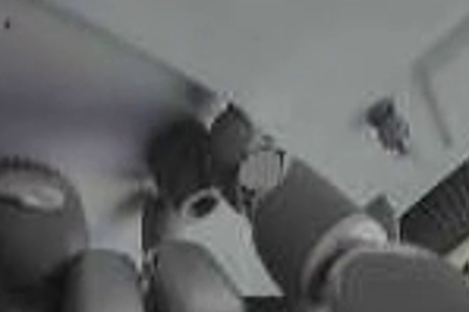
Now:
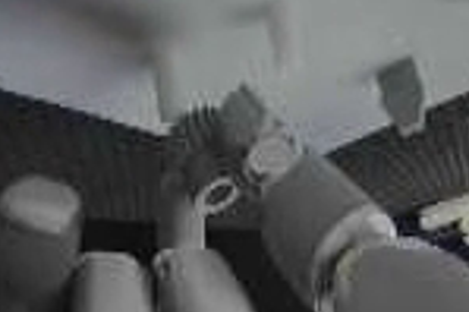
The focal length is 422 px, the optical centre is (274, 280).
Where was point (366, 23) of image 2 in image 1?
[348, 193]
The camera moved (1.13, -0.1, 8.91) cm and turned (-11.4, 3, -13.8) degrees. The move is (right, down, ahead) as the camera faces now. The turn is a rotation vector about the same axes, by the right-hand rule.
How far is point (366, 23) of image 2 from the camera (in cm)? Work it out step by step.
Match in image 1: (348, 193)
Lens distortion: too large to triangulate
Depth ≈ 14.4 cm
